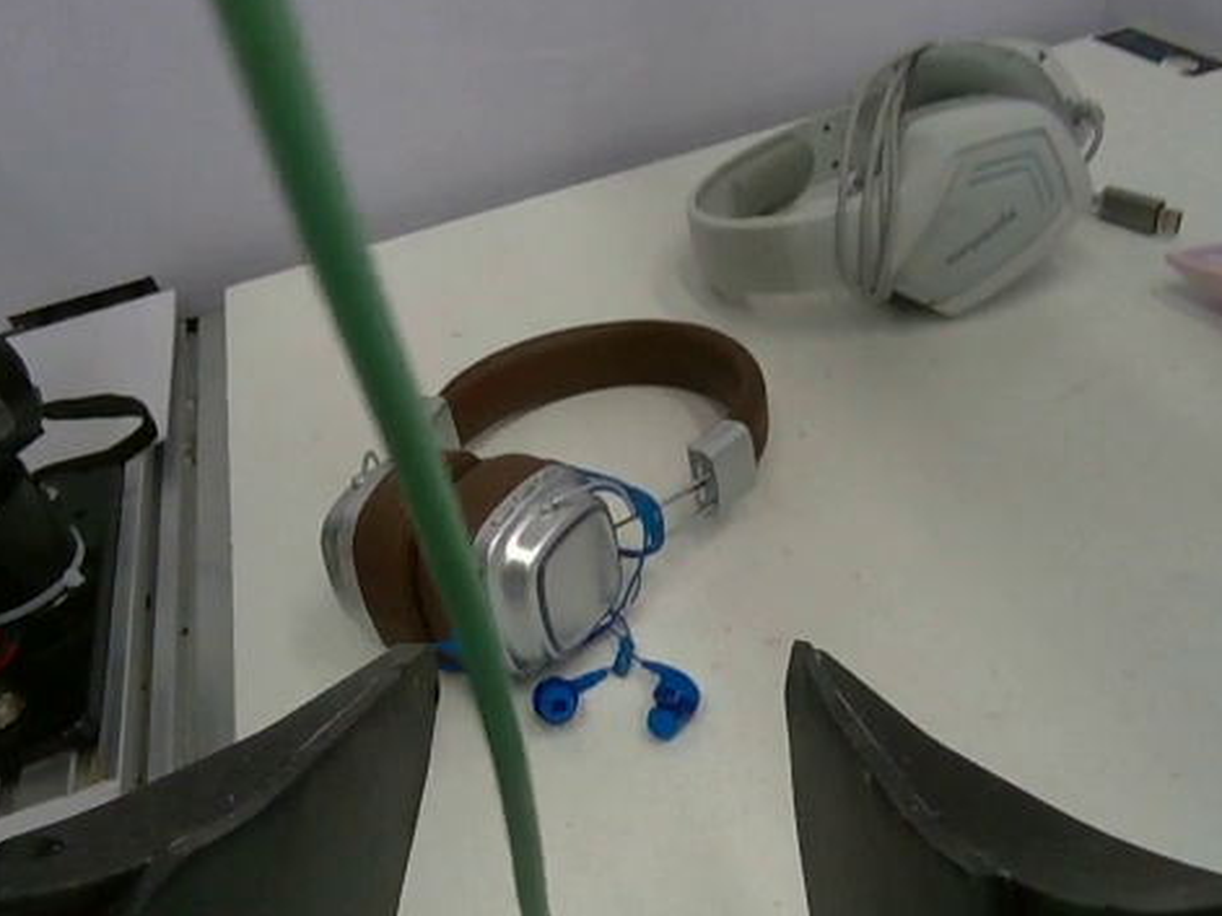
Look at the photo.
To reach the headphones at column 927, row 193, does the earcup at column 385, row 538 need to go left or right, judging by the image?
=> right
With an aperture of 20 cm, is the gripper too narrow for the headphones?
=> no
is the headphones down or up from the earcup in the frame
=> up
